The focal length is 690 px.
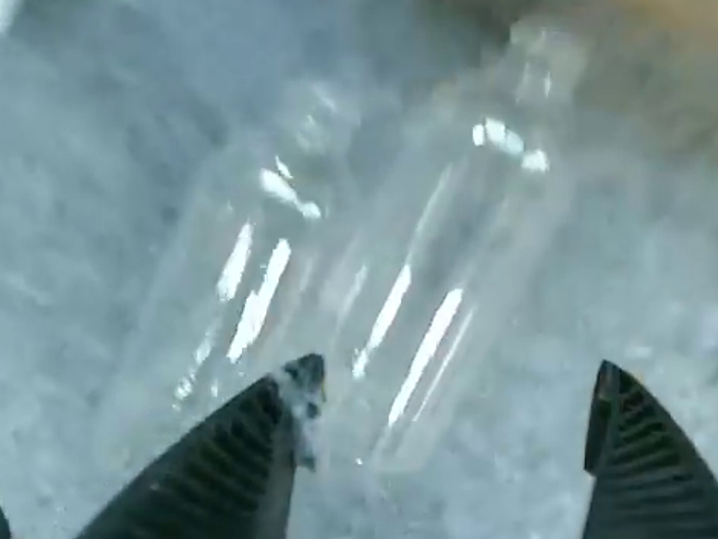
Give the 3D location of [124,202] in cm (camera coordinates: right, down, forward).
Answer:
(-6.6, -1.9, 19.8)

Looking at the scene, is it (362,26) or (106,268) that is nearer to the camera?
(362,26)

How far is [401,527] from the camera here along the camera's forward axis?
0.21 metres

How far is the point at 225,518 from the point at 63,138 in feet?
0.47

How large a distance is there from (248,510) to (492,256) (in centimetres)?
11.8

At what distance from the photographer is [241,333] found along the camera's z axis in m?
0.20

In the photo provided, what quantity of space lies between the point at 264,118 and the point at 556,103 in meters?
0.08

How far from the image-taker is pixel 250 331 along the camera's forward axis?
0.20 m

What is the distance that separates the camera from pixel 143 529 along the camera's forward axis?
0.08 m

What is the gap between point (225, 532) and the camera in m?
0.09

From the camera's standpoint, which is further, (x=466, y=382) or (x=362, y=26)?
(x=466, y=382)

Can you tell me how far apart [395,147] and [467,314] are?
5.1 cm

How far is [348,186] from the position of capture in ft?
0.62

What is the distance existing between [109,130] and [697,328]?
172 mm

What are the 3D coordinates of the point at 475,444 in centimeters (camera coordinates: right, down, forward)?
(3.5, 5.2, 20.5)

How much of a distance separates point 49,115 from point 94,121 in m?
0.01

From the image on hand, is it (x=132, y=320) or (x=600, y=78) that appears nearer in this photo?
(x=600, y=78)

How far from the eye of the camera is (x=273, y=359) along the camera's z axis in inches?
8.04

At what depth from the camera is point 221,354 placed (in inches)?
8.09

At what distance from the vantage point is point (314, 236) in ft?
0.64

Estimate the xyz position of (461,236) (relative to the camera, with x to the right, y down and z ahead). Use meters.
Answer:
(0.029, -0.009, 0.190)
